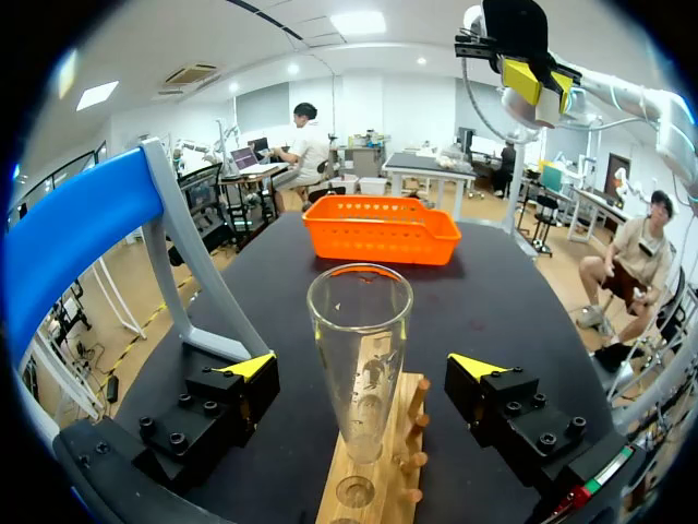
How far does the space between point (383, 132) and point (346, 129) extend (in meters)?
0.791

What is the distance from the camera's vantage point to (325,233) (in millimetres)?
414

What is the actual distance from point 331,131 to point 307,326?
17.316ft

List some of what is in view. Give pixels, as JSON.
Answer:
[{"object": "test tube", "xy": [360, 326]}]

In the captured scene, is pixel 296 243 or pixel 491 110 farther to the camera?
pixel 491 110

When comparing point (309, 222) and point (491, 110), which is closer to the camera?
point (309, 222)

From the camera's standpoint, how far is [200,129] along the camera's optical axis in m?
3.540

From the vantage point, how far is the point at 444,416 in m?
0.197

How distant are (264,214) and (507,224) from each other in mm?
2650

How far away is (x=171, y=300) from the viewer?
223 millimetres

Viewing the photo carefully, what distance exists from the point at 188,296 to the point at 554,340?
2.156 m

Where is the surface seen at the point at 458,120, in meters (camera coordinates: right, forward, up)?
(2.137, 3.900, 3.308)

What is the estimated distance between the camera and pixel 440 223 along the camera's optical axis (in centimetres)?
49.7

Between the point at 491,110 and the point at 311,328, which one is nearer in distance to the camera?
the point at 311,328

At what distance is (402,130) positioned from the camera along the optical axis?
421.3 centimetres

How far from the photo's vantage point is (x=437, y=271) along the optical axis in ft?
1.365

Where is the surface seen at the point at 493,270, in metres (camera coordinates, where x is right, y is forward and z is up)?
(0.273, 0.419, 0.006)

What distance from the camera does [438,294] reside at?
1.191 ft
